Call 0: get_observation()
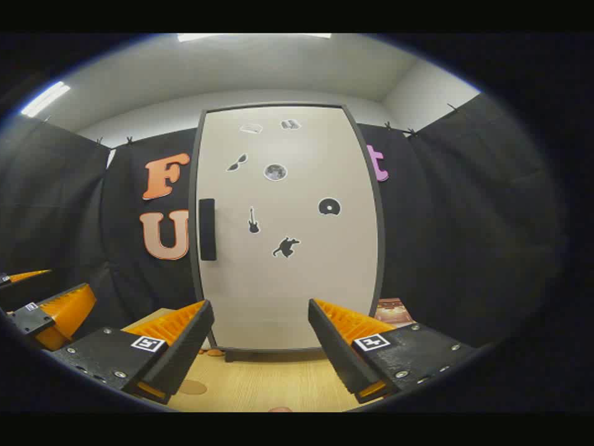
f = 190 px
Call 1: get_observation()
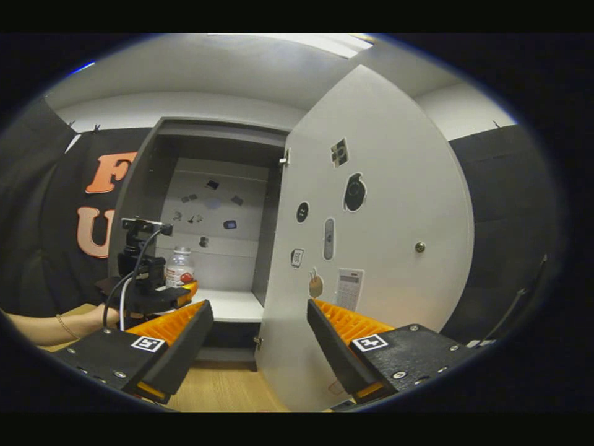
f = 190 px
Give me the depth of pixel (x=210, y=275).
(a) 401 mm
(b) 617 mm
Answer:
b
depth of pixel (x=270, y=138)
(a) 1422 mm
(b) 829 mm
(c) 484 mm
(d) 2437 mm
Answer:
c
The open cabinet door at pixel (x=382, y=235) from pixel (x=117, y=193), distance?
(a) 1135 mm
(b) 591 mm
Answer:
a
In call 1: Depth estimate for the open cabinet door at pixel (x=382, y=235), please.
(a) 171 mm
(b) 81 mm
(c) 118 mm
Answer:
a
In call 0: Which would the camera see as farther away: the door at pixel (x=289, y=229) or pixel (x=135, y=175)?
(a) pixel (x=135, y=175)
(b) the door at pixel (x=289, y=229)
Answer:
a
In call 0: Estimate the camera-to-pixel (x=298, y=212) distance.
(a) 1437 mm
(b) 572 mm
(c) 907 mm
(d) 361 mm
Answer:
d
